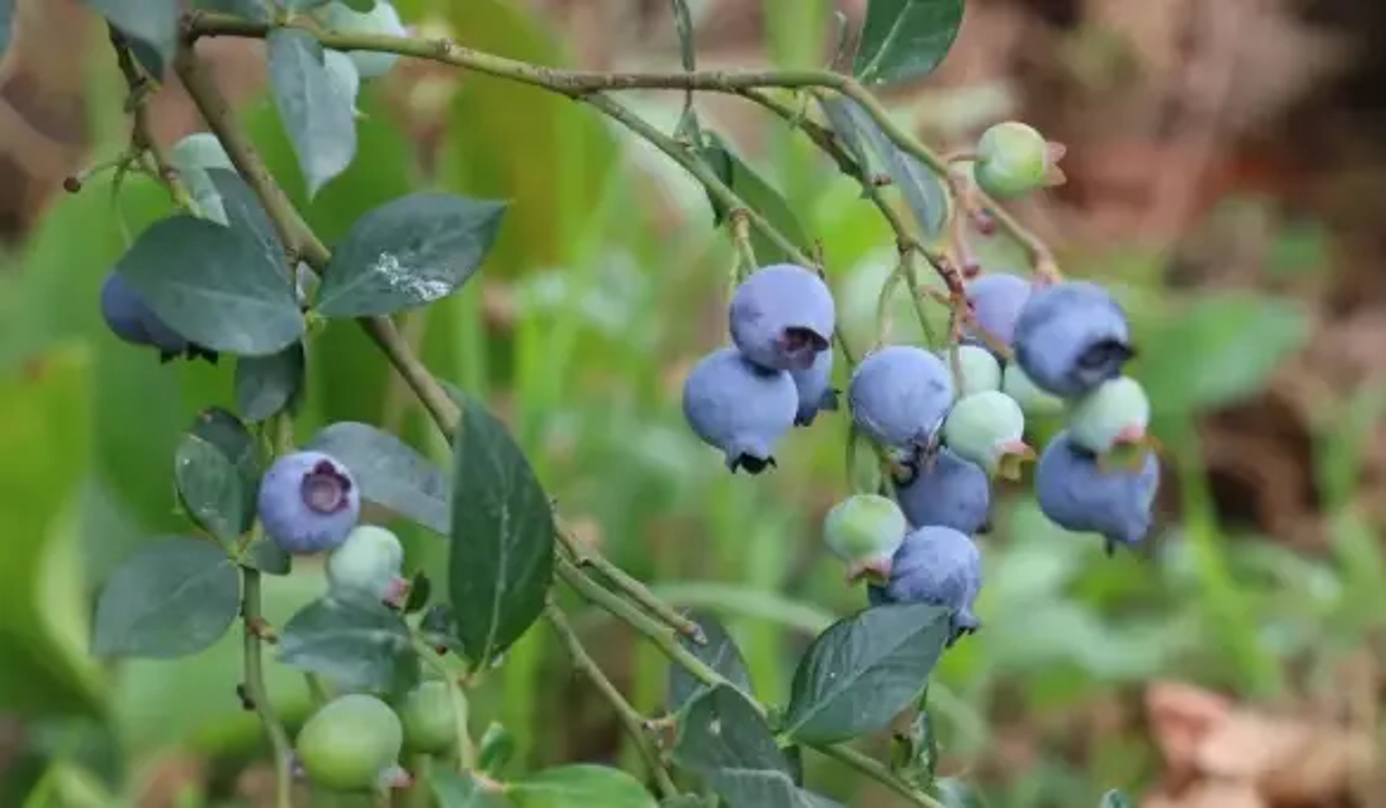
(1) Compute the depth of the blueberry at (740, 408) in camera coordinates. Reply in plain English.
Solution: Roughly 35.1 cm from the viewpoint.
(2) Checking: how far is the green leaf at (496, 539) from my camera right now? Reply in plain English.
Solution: That's 33.5 cm.
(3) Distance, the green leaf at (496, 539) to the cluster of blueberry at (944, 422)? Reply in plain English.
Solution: The distance is about 5.4 cm.
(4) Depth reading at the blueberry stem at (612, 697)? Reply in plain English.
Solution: Depth: 35.9 cm.
